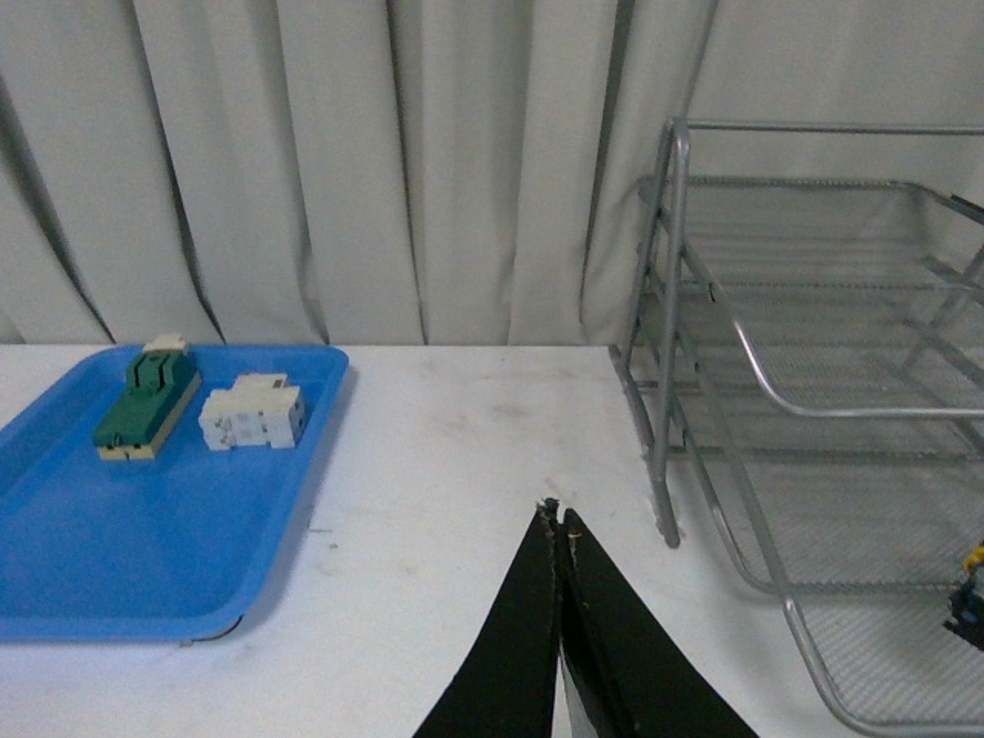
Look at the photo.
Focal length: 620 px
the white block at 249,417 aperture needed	8.4 cm
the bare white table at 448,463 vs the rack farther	the bare white table
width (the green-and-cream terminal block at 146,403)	5.5 cm
